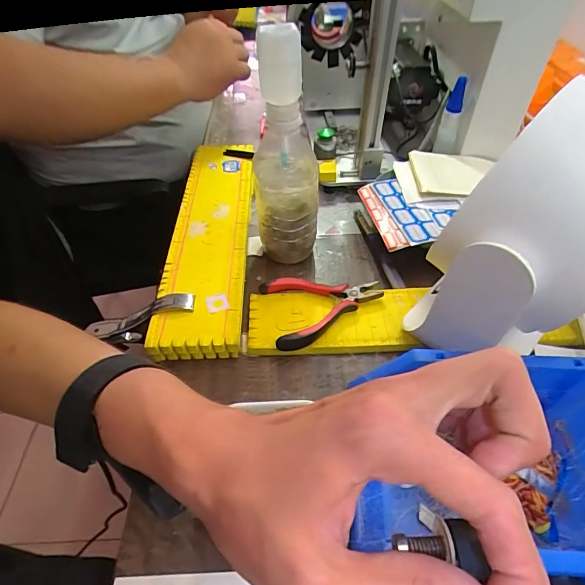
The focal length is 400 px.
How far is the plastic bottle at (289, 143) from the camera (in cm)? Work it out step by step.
Edges: (274, 24), (291, 265)
Physical size across the view ≈ 22.1 cm
Apparent size = √((291 - 274)² + (265 - 24)²) = 242 px
Depth = focal length · physical size / apparent size = 400 · 22.1 / 242 = 36.5 cm
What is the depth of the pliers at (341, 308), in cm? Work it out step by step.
Edges: (259, 289), (383, 294)
Physical size across the view ≈ 11.4 cm
Apparent size = √((383 - 259)² + (294 - 289)²) = 124 px
Depth = focal length · physical size / apparent size = 400 · 11.4 / 124 = 36.8 cm
